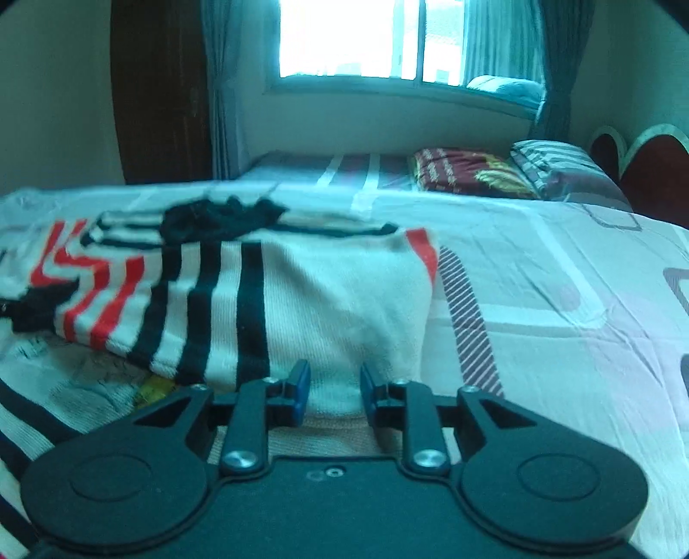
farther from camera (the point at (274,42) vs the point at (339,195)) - the point at (274,42)
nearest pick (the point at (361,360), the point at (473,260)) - the point at (361,360)
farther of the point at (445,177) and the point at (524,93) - the point at (524,93)
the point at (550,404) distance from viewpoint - 16cm
